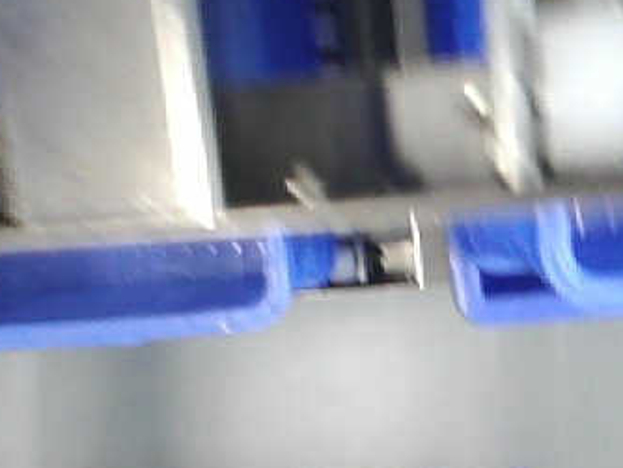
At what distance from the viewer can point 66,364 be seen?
1.174 meters

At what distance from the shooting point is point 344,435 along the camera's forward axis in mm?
1012

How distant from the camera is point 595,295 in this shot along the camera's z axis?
471 mm

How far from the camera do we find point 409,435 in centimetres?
99.9

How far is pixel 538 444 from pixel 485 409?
69 mm

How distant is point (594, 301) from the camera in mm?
476

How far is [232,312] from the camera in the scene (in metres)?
0.596

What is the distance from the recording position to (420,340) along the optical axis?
3.206ft

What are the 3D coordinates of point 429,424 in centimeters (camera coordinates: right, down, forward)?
(12.8, 20.7, 98.4)

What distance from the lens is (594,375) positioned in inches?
36.04

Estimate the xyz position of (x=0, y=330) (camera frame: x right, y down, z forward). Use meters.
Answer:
(-0.217, 0.069, 0.676)

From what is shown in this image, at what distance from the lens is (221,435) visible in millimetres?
1033

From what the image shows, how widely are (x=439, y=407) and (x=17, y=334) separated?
1.536 feet

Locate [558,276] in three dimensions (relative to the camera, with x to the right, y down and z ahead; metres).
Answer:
(0.128, 0.022, 0.468)
